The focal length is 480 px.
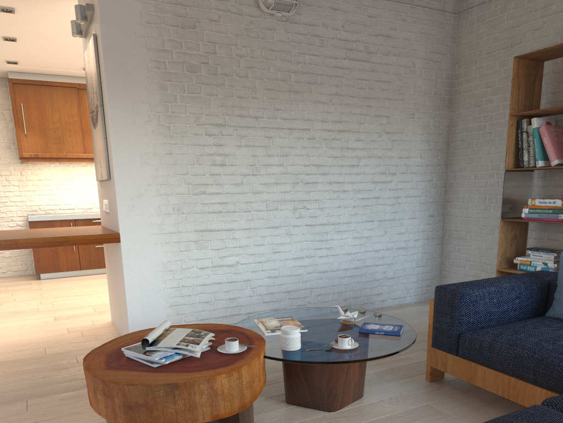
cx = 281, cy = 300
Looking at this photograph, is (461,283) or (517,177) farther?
(517,177)

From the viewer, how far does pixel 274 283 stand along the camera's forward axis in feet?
14.1

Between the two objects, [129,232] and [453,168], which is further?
[453,168]

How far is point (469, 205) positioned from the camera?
480 cm

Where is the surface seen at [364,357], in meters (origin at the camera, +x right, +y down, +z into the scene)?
(0.40, 0.27, 2.33)

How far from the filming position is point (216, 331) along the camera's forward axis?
8.79 feet

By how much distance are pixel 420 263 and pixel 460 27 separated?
2.30 m

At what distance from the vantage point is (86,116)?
697cm

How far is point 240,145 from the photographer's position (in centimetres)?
390

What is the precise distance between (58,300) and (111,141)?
9.17 ft

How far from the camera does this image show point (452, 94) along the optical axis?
15.8ft

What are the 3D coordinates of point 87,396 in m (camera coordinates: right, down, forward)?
(-1.19, 0.59, 2.94)

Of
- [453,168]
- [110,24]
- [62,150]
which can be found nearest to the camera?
[110,24]

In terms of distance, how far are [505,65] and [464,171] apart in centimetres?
97

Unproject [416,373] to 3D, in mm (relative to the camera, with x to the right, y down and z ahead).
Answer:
(900, 484, 3195)

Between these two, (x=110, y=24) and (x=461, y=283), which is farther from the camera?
(x=110, y=24)

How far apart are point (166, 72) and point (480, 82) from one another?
9.55 ft

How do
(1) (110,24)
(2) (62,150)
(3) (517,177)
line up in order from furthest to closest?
1. (2) (62,150)
2. (3) (517,177)
3. (1) (110,24)

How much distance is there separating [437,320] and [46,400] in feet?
7.92

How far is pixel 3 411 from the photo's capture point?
9.06 feet

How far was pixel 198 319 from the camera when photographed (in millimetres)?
4015

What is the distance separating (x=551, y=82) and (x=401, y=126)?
1264 millimetres

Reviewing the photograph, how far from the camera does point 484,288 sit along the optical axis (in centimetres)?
283
